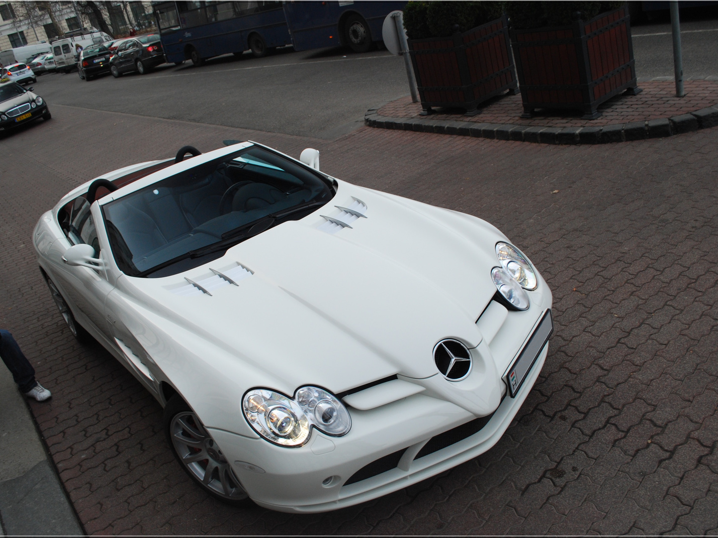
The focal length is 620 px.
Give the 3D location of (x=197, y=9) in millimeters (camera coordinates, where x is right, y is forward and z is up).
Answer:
(-6315, 24495, 10171)

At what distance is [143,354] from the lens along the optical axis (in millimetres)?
3394

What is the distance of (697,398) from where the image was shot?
10.6 feet

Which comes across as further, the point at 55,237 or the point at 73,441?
the point at 55,237

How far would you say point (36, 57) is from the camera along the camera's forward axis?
5140 cm

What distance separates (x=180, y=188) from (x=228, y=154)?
50cm

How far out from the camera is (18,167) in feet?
48.5

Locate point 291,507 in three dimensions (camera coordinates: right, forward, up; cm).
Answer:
(-30, 274, -105)

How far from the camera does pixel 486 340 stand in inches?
117

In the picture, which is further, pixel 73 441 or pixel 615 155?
pixel 615 155

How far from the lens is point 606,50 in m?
7.57

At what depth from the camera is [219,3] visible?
76.3ft

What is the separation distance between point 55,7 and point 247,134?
58.0 meters

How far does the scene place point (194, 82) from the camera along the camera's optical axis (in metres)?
21.5

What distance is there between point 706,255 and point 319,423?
332 cm

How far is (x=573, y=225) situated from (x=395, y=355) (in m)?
3.18

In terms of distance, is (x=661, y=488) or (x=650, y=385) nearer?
(x=661, y=488)

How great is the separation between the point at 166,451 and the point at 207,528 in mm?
800

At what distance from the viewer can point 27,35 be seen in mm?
66531

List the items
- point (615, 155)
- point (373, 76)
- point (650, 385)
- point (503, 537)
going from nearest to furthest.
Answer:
point (503, 537) → point (650, 385) → point (615, 155) → point (373, 76)

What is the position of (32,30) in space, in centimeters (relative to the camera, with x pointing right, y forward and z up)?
(-3392, 6520, 2485)

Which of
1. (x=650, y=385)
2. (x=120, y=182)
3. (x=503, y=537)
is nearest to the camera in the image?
(x=503, y=537)

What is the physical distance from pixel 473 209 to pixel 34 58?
55970 millimetres
